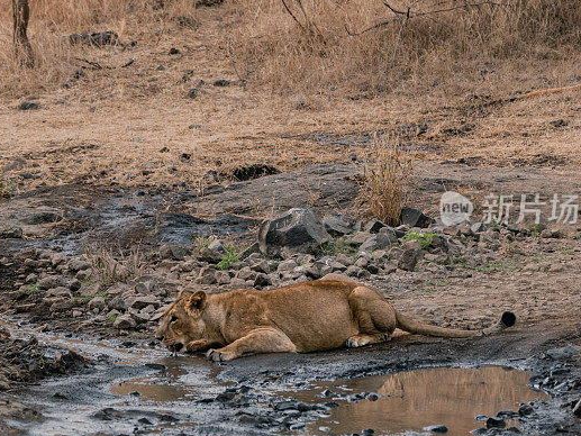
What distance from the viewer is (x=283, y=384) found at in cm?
1126

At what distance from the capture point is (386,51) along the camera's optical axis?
2664cm

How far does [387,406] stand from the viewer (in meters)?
10.3

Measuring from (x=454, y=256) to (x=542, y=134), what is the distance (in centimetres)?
700

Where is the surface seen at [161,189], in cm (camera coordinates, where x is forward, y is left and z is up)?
(2046, 131, 29)

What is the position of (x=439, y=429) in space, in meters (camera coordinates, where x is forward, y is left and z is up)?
(9.48, -0.70, -0.99)

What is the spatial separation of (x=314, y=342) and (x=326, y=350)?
0.12m

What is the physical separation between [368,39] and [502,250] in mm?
11423

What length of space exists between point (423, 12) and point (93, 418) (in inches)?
694

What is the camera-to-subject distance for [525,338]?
39.5 ft

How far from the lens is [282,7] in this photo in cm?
2962

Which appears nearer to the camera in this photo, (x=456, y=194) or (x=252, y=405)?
(x=252, y=405)

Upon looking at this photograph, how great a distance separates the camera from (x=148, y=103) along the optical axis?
26.6m

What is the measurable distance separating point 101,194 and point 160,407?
988cm

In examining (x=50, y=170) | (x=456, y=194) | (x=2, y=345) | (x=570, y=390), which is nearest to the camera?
(x=570, y=390)

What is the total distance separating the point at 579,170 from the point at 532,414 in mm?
10015

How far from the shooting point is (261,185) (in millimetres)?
19576

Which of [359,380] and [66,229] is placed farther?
[66,229]

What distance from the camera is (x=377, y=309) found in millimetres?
12427

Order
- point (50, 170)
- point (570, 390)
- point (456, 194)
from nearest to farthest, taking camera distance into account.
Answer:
point (570, 390), point (456, 194), point (50, 170)

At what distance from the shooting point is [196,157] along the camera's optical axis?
2212 cm

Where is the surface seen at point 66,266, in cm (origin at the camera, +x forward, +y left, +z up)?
(1616, 180, -39)

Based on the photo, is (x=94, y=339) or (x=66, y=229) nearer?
(x=94, y=339)
